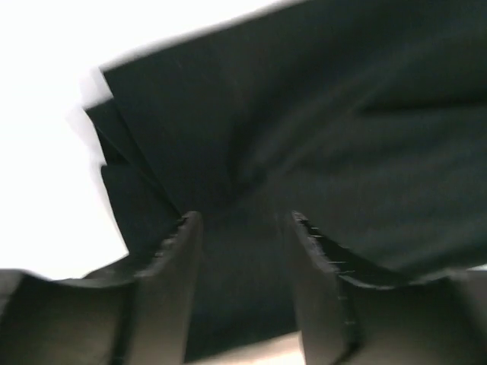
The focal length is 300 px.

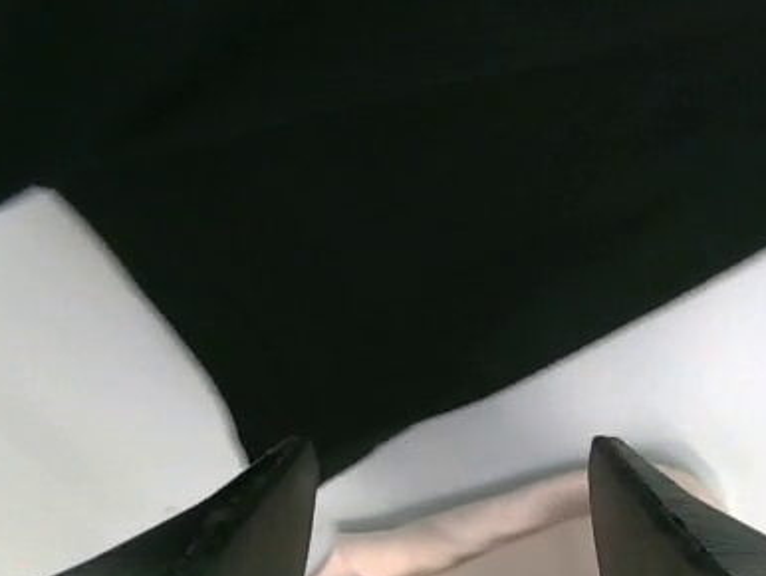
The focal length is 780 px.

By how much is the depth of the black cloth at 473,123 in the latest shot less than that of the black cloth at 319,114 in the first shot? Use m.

0.026 m

